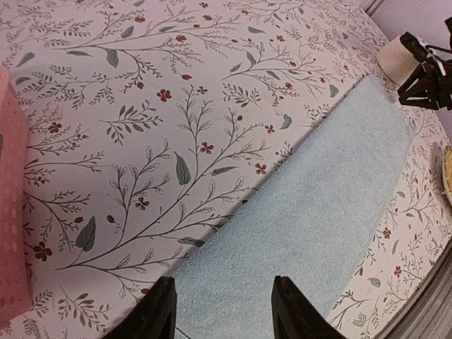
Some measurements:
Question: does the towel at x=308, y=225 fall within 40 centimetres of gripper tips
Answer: Yes

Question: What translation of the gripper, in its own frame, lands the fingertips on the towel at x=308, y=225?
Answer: Right: 9.2 centimetres, then down: 7.9 centimetres, then forward: 13.5 centimetres

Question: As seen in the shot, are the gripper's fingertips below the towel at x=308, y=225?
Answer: Yes

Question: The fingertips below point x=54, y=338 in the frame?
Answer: No

